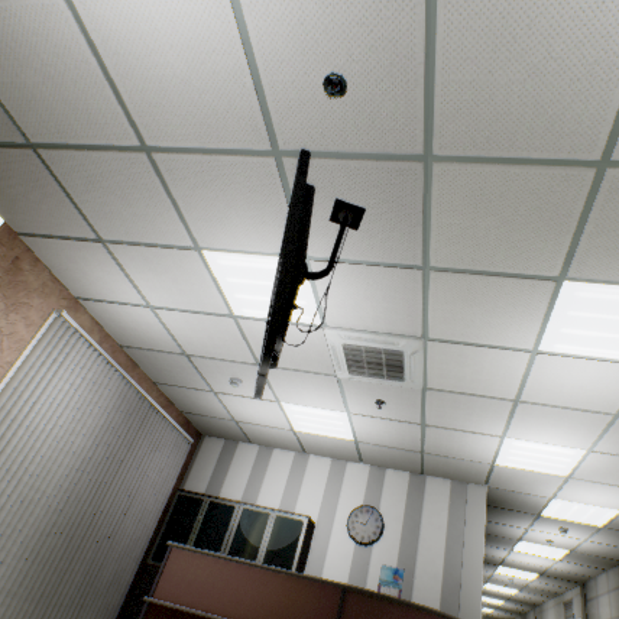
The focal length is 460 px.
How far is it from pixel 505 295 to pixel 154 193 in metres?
2.91

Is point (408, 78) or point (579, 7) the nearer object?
point (579, 7)

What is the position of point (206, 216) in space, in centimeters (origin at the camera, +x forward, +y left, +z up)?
(383, 81, 75)

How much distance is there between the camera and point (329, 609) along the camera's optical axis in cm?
371

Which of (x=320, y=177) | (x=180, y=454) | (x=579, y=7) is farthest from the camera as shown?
(x=180, y=454)

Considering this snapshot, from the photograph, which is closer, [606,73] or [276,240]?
[606,73]

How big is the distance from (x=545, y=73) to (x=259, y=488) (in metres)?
7.31

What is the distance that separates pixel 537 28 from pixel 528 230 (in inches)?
50.8

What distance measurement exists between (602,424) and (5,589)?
6.45m

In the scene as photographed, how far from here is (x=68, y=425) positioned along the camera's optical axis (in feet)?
18.4

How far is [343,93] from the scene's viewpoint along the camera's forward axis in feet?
8.63

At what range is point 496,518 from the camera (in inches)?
328

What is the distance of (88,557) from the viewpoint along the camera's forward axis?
6.07 m

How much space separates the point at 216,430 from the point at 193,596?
4313 mm

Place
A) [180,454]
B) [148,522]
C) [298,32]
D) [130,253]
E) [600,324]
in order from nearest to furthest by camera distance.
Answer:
1. [298,32]
2. [600,324]
3. [130,253]
4. [148,522]
5. [180,454]

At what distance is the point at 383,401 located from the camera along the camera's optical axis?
5646mm

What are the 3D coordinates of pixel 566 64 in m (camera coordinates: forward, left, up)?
(2.17, -1.27, 1.21)

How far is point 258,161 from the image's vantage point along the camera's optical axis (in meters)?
3.22

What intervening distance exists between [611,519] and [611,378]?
14.7 feet

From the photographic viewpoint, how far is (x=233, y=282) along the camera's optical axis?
4479 mm

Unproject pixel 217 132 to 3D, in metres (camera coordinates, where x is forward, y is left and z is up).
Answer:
(3.13, 0.59, 1.17)

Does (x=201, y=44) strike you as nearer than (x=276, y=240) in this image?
Yes

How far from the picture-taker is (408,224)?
129 inches
